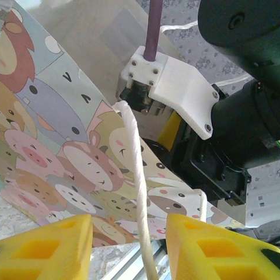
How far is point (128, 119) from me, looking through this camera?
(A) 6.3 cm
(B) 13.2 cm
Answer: (B) 13.2 cm
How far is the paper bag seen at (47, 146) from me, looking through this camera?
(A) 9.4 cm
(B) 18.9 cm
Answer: (B) 18.9 cm
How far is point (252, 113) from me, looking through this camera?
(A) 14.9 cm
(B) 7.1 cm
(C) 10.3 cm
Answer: (A) 14.9 cm
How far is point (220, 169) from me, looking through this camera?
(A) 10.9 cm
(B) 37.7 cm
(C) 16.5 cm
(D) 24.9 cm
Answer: (C) 16.5 cm
